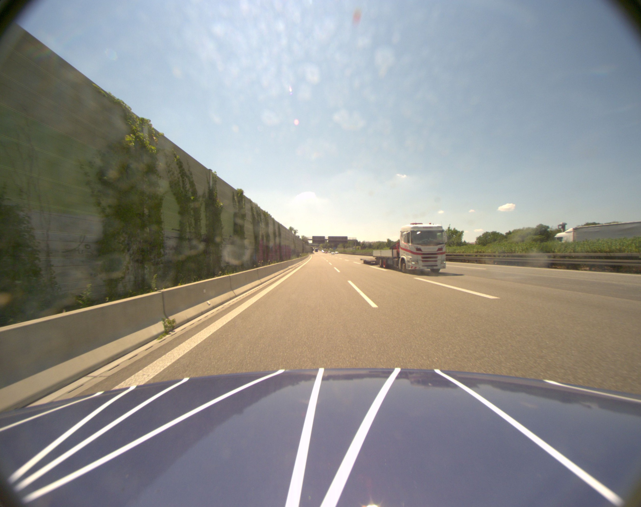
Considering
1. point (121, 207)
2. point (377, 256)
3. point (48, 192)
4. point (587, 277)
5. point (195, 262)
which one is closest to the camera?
point (48, 192)

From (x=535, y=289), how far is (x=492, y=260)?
15.7 metres

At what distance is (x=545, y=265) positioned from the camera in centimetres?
1931

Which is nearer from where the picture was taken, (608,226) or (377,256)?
(377,256)

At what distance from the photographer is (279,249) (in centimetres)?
2856

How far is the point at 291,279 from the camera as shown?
581 inches

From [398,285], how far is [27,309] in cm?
1157

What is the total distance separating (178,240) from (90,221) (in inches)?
122

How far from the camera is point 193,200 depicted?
910 centimetres

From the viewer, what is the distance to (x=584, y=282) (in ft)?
35.6

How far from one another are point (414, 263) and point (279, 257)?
16828mm

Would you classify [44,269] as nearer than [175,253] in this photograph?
Yes

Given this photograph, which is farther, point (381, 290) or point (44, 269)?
point (381, 290)

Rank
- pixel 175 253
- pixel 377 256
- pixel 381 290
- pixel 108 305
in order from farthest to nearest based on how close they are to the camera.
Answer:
pixel 377 256 > pixel 381 290 > pixel 175 253 > pixel 108 305

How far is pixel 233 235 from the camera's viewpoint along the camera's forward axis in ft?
43.7

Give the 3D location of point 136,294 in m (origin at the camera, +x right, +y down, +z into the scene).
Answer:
(-5.18, 1.09, 6.30)

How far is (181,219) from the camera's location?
27.1 ft

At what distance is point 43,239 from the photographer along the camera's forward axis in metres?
4.22

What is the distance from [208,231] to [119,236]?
4719 mm

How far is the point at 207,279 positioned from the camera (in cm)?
967

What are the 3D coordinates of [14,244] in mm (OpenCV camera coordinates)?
(-5101, -190, 3735)

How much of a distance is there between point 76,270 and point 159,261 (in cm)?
236

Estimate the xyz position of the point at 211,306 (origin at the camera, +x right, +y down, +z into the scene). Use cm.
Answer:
(-324, 147, 661)
